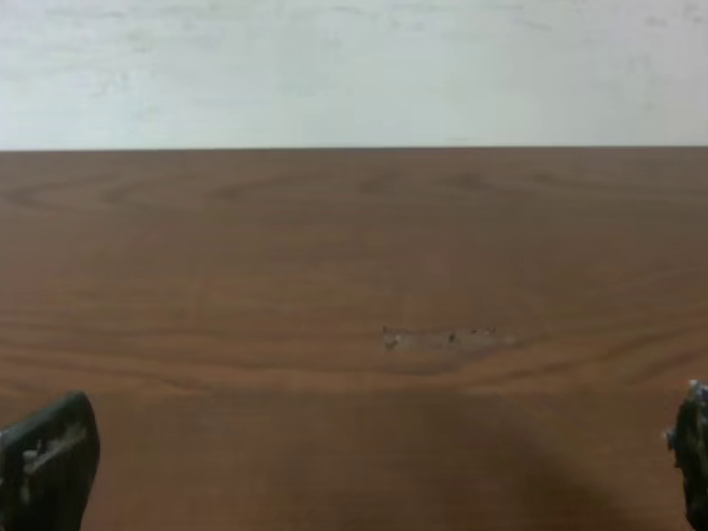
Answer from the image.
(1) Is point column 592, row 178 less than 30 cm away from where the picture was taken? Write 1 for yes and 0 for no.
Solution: 0
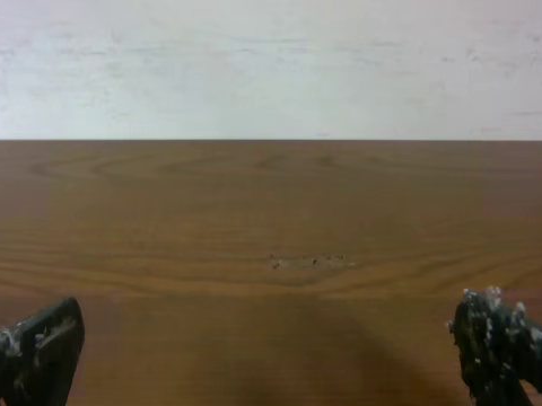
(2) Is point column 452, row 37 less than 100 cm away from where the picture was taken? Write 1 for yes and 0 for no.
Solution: 1
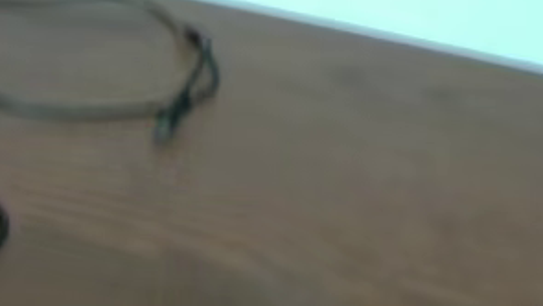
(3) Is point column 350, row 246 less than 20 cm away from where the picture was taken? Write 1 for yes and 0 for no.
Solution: 0
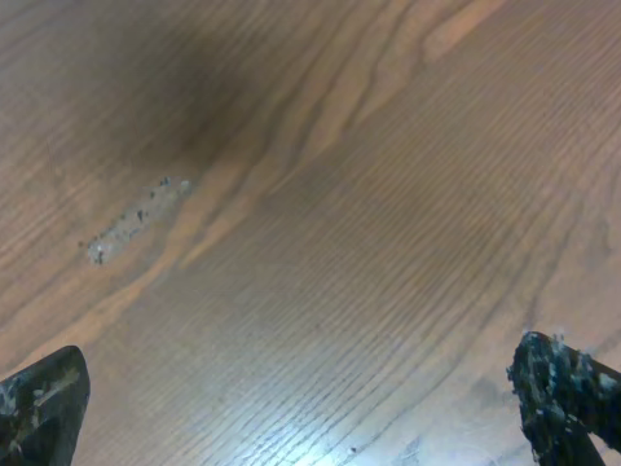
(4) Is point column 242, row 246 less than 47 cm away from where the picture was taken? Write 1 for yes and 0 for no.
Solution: 1
